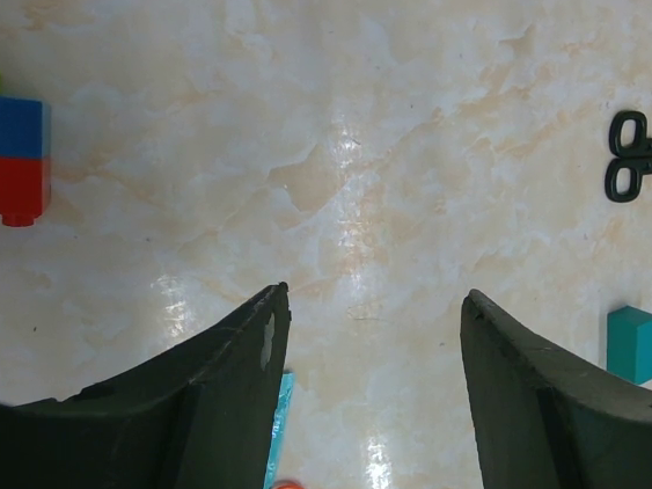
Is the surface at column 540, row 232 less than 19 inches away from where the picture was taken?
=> yes
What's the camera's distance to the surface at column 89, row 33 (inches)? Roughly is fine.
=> 8 inches
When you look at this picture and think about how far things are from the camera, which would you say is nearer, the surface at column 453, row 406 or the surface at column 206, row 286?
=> the surface at column 206, row 286
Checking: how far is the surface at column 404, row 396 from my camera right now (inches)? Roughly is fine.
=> 12 inches
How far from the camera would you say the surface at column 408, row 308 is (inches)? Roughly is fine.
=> 11 inches
